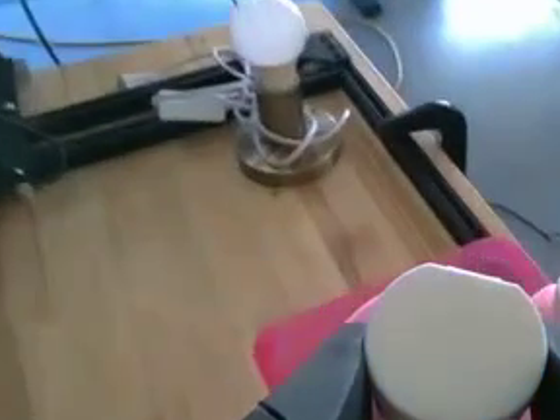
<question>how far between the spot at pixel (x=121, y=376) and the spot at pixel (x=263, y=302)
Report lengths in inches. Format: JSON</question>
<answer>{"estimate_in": 4.3}</answer>
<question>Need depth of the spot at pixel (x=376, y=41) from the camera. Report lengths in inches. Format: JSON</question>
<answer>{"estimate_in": 91.1}</answer>
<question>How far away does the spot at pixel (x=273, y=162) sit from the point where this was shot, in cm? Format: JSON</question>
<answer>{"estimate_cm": 56.2}</answer>
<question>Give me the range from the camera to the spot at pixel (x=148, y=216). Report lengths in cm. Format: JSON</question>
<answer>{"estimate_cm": 56.8}</answer>
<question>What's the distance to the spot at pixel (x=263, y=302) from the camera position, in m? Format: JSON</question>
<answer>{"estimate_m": 0.485}</answer>
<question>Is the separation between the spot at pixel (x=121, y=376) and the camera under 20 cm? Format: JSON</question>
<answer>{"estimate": false}</answer>
